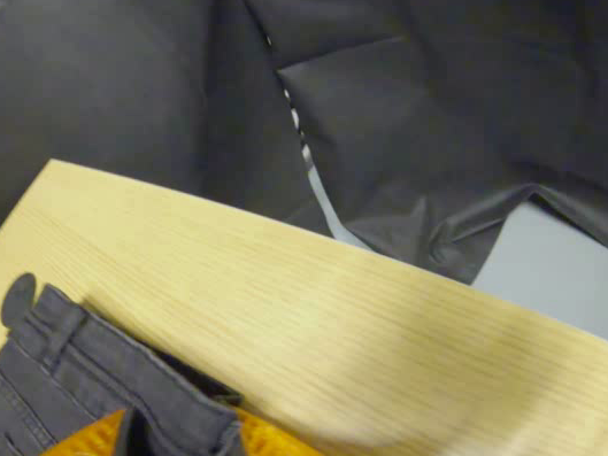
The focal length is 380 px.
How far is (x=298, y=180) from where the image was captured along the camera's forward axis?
842mm

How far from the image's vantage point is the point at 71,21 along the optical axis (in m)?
0.311

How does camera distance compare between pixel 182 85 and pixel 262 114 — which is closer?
pixel 182 85

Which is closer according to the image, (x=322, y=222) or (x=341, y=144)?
(x=341, y=144)

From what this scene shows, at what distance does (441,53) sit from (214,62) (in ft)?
1.329

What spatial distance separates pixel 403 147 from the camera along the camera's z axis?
770mm

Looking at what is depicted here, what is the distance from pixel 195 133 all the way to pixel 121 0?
0.247 metres

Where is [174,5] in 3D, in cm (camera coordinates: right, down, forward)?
(-14.1, -35.6, 40.5)

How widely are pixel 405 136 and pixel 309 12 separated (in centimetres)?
34.2

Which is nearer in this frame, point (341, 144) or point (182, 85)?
point (182, 85)

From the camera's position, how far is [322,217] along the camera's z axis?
94.8cm

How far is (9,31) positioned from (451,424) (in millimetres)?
503

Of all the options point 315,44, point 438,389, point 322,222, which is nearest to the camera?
point 438,389

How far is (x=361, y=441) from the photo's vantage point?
10.6 cm

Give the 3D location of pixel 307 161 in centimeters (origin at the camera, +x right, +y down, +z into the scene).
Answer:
(1.4, -16.9, 83.2)

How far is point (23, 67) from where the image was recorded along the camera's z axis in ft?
0.949

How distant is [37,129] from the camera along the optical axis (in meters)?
0.331

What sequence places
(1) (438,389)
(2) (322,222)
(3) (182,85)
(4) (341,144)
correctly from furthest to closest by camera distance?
1. (2) (322,222)
2. (4) (341,144)
3. (3) (182,85)
4. (1) (438,389)

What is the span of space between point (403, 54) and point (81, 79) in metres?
0.528

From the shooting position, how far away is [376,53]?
59.1cm

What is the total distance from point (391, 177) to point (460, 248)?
0.279m

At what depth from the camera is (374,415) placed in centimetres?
11.1

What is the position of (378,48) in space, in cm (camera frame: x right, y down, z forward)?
(16.1, -35.3, 58.3)
